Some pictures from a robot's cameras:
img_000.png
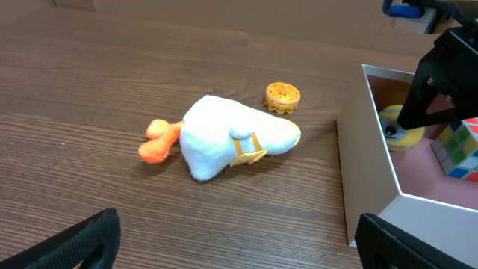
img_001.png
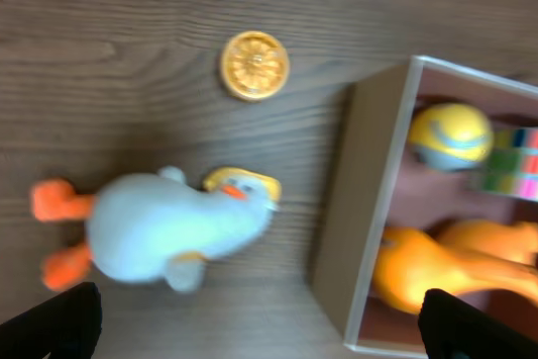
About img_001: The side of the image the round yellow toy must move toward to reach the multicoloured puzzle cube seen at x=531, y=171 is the right.
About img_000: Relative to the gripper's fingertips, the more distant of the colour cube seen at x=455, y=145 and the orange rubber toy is the colour cube.
